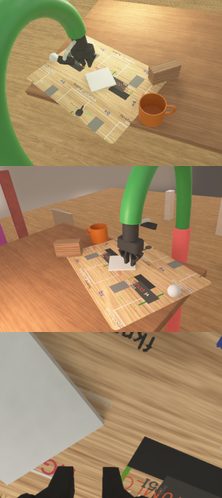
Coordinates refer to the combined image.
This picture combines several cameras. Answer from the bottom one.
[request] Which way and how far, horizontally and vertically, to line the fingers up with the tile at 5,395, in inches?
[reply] 2.4 inches to the left and 1.7 inches up
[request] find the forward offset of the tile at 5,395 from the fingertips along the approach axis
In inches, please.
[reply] 1.4 inches
